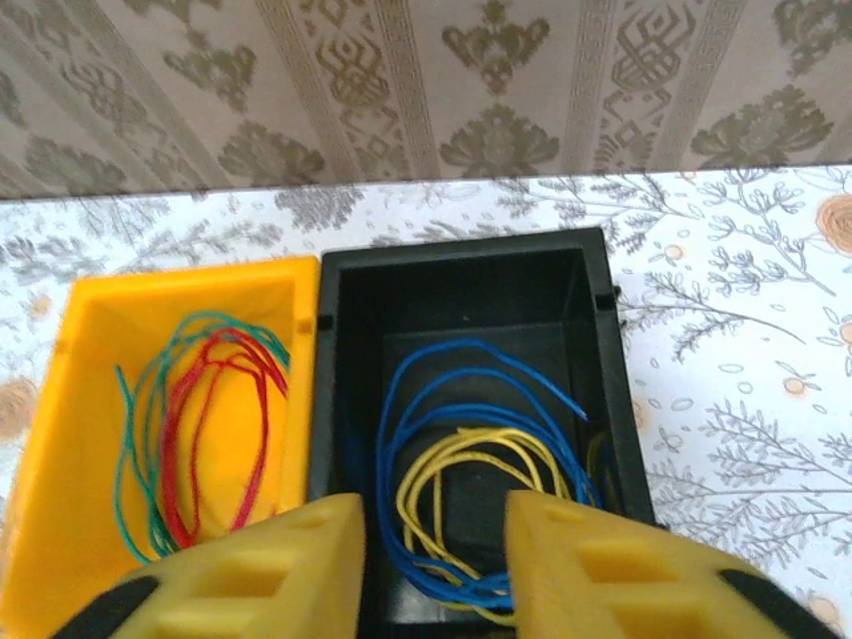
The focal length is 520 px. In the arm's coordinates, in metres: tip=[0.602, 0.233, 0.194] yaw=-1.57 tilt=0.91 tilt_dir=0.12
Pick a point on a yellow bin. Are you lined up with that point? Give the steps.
Yellow bin: at (67, 553)
Spot straight below the gripper: (489, 551)
Gap right in the picture ≈ -0.158 m
Gap up in the picture ≈ 0.000 m
Picture right, in the arm's axes = (cos(yaw), sin(yaw)) = (cos(-1.57), sin(-1.57)) = (0.001, -1.000)
Picture up, in the arm's axes = (-sin(yaw), cos(yaw)) = (1.000, 0.001)
Move = gap right * picture right + gap up * picture up = -0.158 * (0.001, -1.000) + 0.000 * (1.000, 0.001) = (0.000, 0.158) m
Goal = tip + move = (0.602, 0.233) + (0.000, 0.158) = (0.602, 0.391) m
Length of the move = sqrt(0.000^2 + 0.158^2) = 0.158 m
Lined up (within 0.02 m)? 0.158 >= 0.02, so no
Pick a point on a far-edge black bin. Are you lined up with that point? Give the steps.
Far-edge black bin: at (534, 296)
Spot straight below the gripper: (489, 551)
Gap right in the picture ≈ 0.032 m
Gap up in the picture ≈ 0.112 m
Picture right, in the arm's axes = (cos(yaw), sin(yaw)) = (cos(-1.57), sin(-1.57)) = (0.001, -1.000)
Picture up, in the arm's axes = (-sin(yaw), cos(yaw)) = (1.000, 0.001)
Move = gap right * picture right + gap up * picture up = 0.032 * (0.001, -1.000) + 0.112 * (1.000, 0.001) = (0.112, -0.032) m
Goal = tip + move = (0.602, 0.233) + (0.112, -0.032) = (0.714, 0.201) m
Length of the move = sqrt(0.112^2 + (-0.032)^2) = 0.116 m
Lined up (within 0.02 m)? 0.116 >= 0.02, so no
